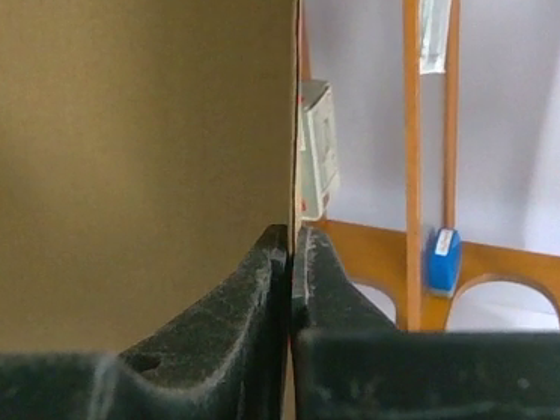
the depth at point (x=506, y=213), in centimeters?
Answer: ~64.4 cm
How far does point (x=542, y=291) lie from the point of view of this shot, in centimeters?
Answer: ~59.8 cm
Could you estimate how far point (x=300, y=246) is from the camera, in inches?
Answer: ~5.0 in
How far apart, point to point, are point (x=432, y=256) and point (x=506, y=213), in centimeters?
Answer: ~12.1 cm
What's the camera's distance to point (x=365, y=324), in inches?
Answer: ~3.5 in
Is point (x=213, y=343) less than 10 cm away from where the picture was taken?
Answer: yes
